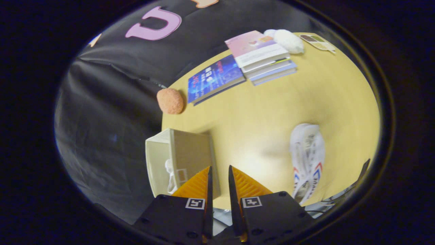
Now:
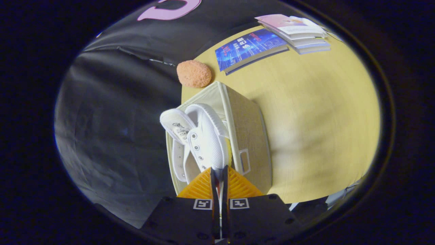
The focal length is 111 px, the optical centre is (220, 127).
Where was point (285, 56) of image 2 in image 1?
[240, 89]
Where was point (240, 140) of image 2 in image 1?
[179, 164]
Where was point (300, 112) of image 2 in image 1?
[240, 142]
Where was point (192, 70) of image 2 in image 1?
[167, 100]
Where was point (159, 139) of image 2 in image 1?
[143, 152]
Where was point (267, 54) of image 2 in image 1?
[224, 88]
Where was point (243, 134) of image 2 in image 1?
[182, 160]
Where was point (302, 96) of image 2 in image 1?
[245, 129]
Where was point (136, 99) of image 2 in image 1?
[126, 117]
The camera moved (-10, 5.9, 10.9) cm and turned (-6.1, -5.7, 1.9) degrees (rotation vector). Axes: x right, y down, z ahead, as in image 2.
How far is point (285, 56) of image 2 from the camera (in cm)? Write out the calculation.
In image 1: (240, 89)
Lens distortion: too large to triangulate
Estimated depth ≈ 23.2 cm
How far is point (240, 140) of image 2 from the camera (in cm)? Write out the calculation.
In image 1: (179, 164)
Lens distortion: too large to triangulate
Estimated depth ≈ 15.0 cm
